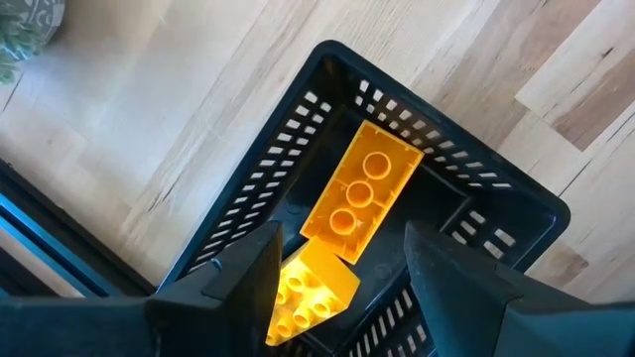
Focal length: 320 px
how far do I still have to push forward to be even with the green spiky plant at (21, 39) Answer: 0.064 meters more.
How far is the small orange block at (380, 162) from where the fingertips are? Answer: approx 0.054 meters
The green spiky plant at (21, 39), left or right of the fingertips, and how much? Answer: Approximately 0.148 meters left.
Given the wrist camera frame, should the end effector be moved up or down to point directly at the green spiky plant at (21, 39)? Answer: Shift up, then it points at the green spiky plant at (21, 39).
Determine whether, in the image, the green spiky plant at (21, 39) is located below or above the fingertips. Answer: The green spiky plant at (21, 39) appears above the fingertips in the image.
